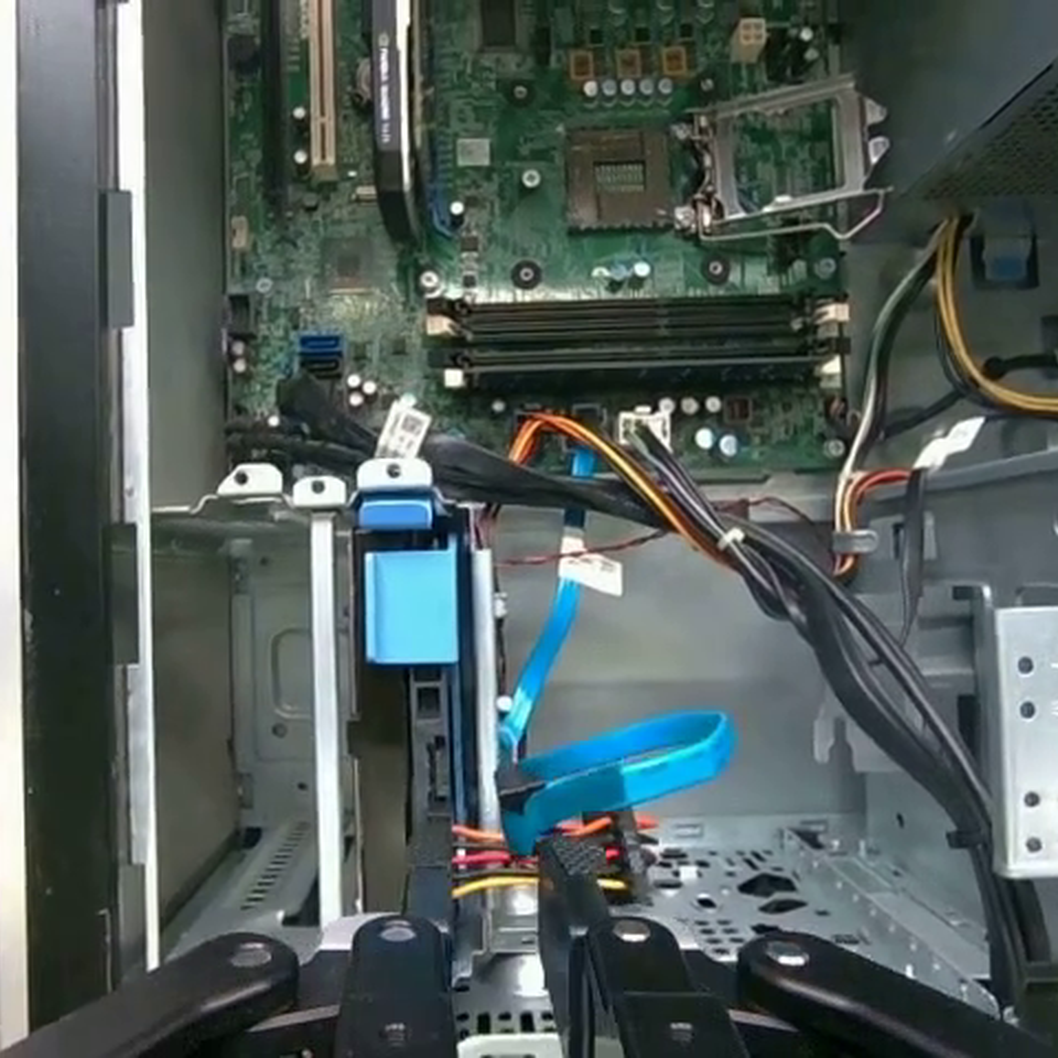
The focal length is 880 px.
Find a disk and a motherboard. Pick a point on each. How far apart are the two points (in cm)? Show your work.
Disk: pixel (446, 728), depth ≈ 20.8 cm
Motherboard: pixel (624, 199), depth ≈ 34.7 cm
Gap across the image ≈ 19.4 cm
Depth gap = 34.7 - 20.8 = 13.9 cm
Total distance = sqrt(gap across the image^2 + depth gap^2) = sqrt(19.4^2 + 13.9^2) = 23.9 cm
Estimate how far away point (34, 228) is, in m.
0.19
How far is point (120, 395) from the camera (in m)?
0.20
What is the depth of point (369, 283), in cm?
34.9
